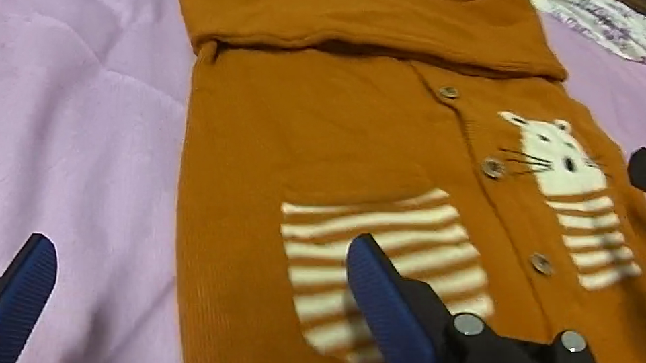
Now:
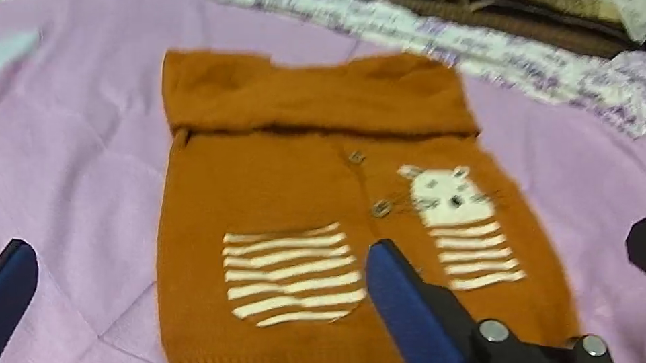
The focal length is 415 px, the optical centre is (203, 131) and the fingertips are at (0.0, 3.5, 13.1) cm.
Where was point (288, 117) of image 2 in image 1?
[352, 32]
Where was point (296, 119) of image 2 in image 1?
[363, 35]
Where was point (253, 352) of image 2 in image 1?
out of view
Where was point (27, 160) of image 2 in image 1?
out of view
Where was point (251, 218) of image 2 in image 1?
[320, 177]
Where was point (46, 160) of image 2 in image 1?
[17, 85]
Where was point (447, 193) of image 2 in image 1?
[558, 153]
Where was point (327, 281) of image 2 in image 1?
[441, 285]
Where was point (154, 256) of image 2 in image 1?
[173, 236]
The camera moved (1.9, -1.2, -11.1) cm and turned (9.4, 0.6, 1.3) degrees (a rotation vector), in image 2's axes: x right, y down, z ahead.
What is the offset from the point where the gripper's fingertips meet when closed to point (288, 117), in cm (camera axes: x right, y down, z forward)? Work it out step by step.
Match in image 1: (352, 32)
Lens distortion: too large to triangulate
Estimated depth ≈ 38.4 cm
Right of the camera = (x - centre x) × depth / focal length = (288 - 203) × 38.4 / 415 = 7.9 cm
Down from the camera = (y - centre y) × depth / focal length = (117 - 131) × 38.4 / 415 = -1.3 cm
From the fingertips = (right, down, depth) - fingertips = (7.9, -1.3, 38.4) - (0.0, 3.5, 13.1) = (7.9, -4.8, 25.3) cm
Between the fingers? no
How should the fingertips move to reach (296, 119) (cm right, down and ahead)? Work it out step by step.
Match in image 1: (363, 35)
Lens distortion: too large to triangulate
Estimated depth ≈ 38.1 cm
Right of the camera = (x - centre x) × depth / focal length = (296 - 203) × 38.1 / 415 = 8.5 cm
Down from the camera = (y - centre y) × depth / focal length = (119 - 131) × 38.1 / 415 = -1.1 cm
From the fingertips = (right, down, depth) - fingertips = (8.5, -1.1, 38.1) - (0.0, 3.5, 13.1) = (8.5, -4.6, 25.0) cm
Between the fingers? no
